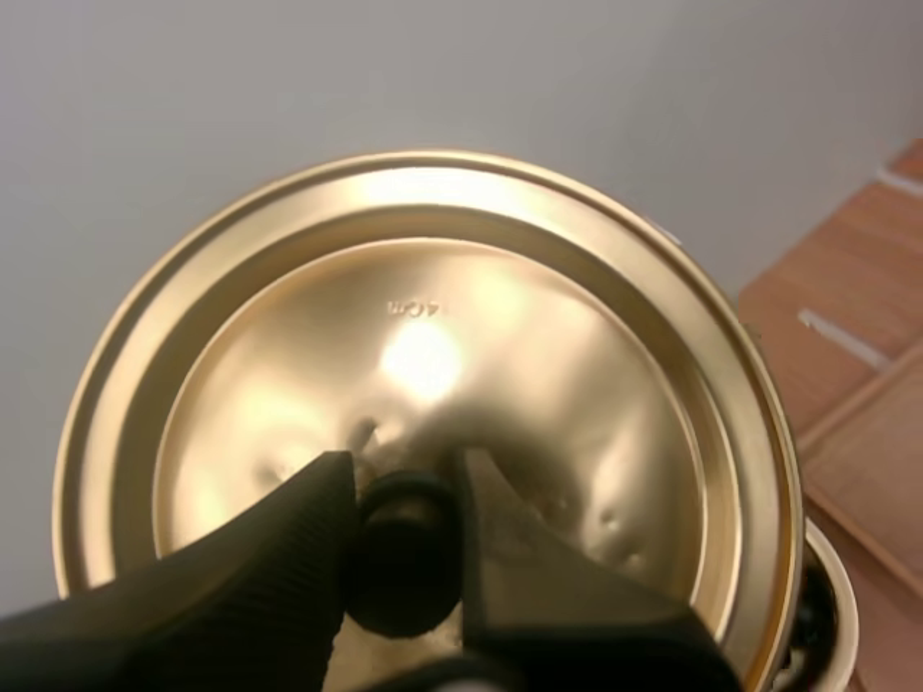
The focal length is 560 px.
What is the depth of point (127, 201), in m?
0.252
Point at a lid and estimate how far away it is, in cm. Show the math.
Location: (398, 309)
Endpoints: (97, 349), (791, 446)
Apparent size = √((791 − 97)² + (446 − 349)²) = 701 px
Real size ≈ 16.0 cm
Distance = focal length × real size / apparent size = 560 × 16.0 / 701 = 12.8 cm
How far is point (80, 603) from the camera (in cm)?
6.3
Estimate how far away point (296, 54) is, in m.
0.251
